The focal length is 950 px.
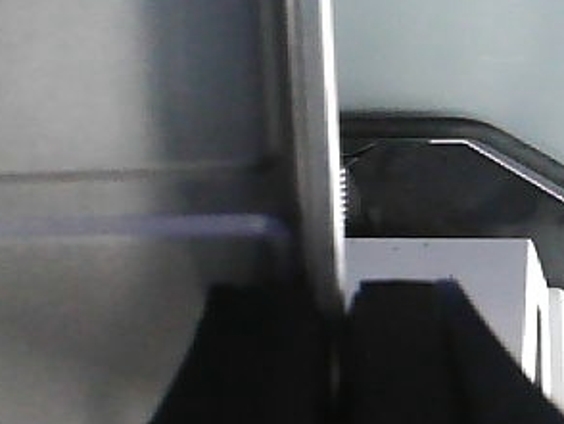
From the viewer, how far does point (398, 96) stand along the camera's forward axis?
0.958 meters

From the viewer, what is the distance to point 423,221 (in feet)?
3.189

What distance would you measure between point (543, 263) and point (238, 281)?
0.801 m

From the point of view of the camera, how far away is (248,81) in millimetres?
115

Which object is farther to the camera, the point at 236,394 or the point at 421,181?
the point at 421,181

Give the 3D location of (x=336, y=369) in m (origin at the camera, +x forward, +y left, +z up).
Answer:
(0.105, -0.006, -0.017)

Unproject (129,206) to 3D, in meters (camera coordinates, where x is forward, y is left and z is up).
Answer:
(0.120, 0.019, 0.001)

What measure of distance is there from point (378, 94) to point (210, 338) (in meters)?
0.890

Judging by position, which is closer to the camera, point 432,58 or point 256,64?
point 256,64

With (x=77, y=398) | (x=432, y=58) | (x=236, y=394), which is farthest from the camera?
(x=432, y=58)

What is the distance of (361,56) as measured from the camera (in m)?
1.011

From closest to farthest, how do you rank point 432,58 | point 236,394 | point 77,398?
point 236,394
point 77,398
point 432,58

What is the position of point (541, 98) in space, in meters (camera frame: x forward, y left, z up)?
(0.898, -0.253, 0.109)

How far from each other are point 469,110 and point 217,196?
809 millimetres

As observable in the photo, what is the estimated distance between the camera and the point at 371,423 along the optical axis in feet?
0.308

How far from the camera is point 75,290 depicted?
0.391 ft

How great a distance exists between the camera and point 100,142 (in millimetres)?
117

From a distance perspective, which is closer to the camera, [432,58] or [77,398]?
[77,398]

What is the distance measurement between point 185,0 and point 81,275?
0.036 m

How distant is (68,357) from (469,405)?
56 mm

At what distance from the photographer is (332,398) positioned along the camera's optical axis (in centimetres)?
10.5

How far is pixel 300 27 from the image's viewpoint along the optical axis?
0.116 m

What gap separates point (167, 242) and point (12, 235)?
19 millimetres
